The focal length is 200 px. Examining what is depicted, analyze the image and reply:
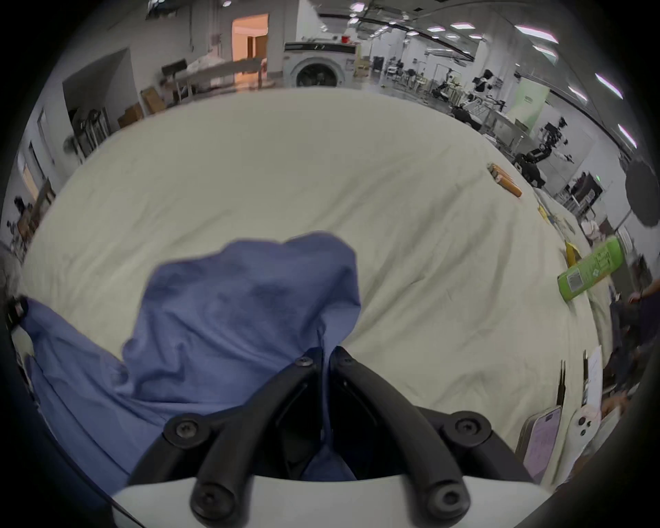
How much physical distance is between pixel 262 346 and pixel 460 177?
0.355m

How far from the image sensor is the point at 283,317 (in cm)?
17.3

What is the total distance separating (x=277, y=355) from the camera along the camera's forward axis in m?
0.157

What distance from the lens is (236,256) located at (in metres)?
0.191

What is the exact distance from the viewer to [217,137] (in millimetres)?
257

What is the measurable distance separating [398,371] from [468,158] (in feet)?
1.434

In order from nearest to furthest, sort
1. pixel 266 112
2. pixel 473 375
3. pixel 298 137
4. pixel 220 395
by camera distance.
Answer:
pixel 473 375 < pixel 220 395 < pixel 298 137 < pixel 266 112

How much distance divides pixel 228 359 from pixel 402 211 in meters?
0.222

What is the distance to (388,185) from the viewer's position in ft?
0.671

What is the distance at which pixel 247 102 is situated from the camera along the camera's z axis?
37.9cm

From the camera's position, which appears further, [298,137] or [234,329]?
[298,137]

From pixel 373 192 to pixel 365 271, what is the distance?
96mm

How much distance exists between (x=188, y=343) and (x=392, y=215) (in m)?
0.239

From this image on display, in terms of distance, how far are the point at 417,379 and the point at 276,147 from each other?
30.3 centimetres

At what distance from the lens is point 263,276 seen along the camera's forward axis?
17.9cm

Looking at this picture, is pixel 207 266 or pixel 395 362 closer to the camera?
pixel 395 362

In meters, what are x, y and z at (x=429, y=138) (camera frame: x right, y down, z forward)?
(0.208, -0.266, 0.321)

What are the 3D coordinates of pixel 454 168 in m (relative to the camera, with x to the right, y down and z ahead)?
(0.211, -0.164, 0.262)

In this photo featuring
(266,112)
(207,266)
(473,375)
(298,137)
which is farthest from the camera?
(266,112)

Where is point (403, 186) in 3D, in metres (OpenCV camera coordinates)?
(0.086, -0.091, 0.208)

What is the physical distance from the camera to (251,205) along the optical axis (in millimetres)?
174

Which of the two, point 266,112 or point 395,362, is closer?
point 395,362

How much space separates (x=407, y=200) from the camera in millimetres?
195
